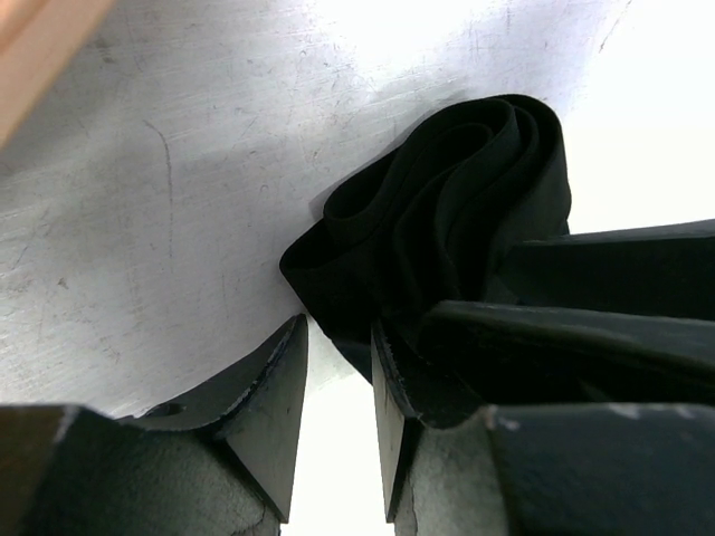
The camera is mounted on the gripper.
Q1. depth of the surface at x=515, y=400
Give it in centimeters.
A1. Around 8.7 centimetres.

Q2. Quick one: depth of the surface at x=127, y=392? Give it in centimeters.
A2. Around 12.7 centimetres.

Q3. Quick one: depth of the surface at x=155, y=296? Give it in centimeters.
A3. Around 11.9 centimetres.

